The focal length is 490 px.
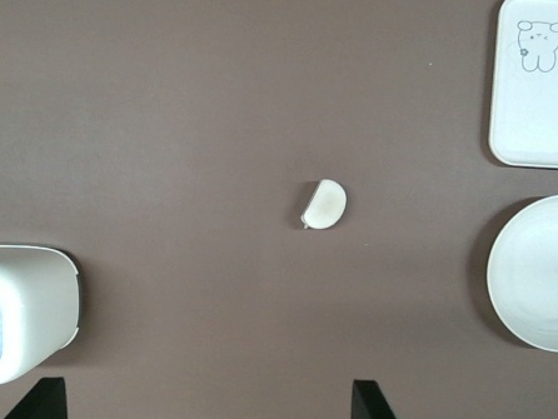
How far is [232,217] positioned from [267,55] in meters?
0.213

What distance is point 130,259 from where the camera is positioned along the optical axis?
62.3cm

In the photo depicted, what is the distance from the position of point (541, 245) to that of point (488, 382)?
0.192 meters

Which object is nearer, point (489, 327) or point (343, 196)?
point (343, 196)

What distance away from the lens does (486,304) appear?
2.149ft

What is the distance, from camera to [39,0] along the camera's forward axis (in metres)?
0.610

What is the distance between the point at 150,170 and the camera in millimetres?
623

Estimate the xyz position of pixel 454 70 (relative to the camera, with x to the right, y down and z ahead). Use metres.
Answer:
(0.224, -0.178, 0.646)

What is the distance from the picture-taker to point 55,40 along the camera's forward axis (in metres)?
0.613

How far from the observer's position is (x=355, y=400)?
0.147 m

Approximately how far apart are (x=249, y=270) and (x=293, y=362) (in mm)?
135

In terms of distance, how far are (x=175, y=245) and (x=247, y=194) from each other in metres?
0.115

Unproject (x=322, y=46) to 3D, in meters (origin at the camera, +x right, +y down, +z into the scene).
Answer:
(0.054, -0.208, 0.635)

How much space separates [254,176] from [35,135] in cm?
29.2

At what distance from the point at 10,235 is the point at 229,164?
30.6 centimetres

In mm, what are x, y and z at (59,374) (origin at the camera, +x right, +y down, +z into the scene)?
(-295, 222, 620)

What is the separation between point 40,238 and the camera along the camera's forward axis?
24.23 inches

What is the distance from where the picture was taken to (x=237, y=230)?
2.073 feet

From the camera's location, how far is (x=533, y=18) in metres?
0.646
